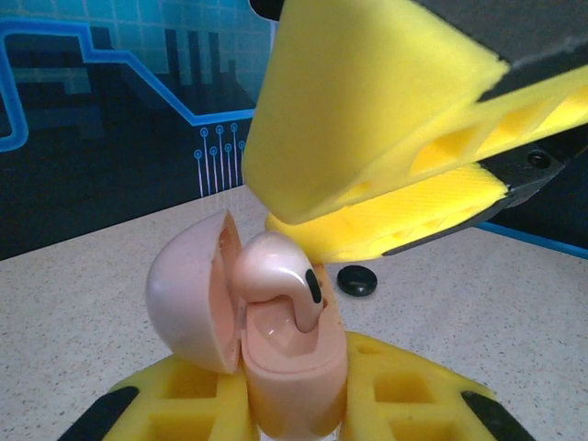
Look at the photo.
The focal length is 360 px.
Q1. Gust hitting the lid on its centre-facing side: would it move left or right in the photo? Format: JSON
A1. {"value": "left"}

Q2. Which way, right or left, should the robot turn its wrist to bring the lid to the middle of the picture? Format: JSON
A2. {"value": "left"}

